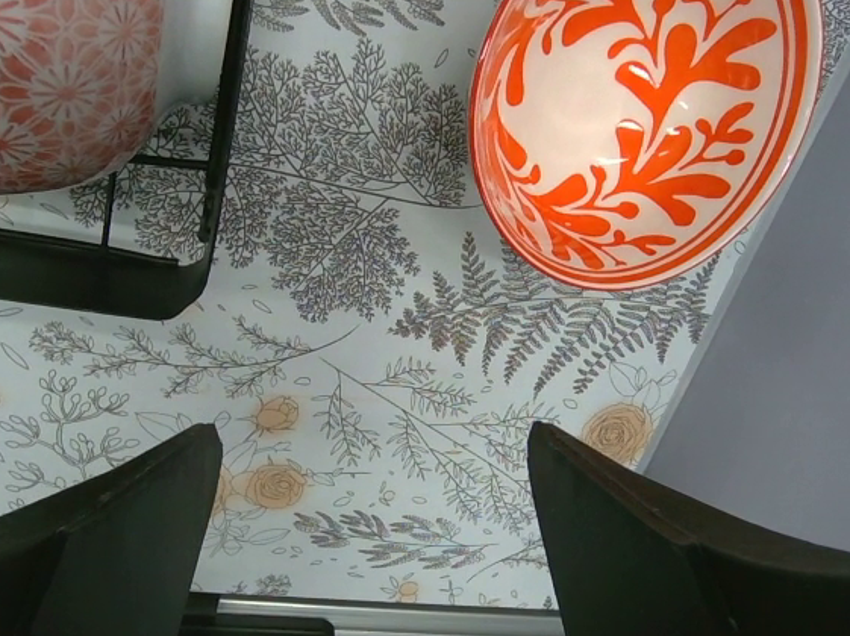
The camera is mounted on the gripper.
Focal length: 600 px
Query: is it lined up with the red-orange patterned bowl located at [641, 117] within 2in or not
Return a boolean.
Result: false
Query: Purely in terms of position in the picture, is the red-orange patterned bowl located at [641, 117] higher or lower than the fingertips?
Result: higher
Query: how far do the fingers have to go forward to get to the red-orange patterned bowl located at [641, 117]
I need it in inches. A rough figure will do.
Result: 5in
